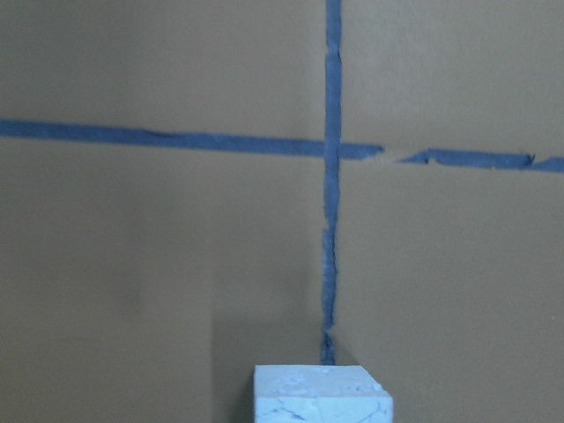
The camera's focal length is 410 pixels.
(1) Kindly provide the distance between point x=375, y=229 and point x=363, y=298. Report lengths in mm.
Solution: 42 mm
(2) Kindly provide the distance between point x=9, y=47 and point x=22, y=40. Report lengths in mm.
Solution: 9 mm
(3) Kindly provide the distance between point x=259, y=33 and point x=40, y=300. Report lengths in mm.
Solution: 203 mm
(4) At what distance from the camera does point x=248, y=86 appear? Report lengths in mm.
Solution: 251 mm
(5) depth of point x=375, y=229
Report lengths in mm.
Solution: 249 mm
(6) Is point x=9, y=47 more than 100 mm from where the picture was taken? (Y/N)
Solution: Y
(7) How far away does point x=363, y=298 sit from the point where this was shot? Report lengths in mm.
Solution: 245 mm
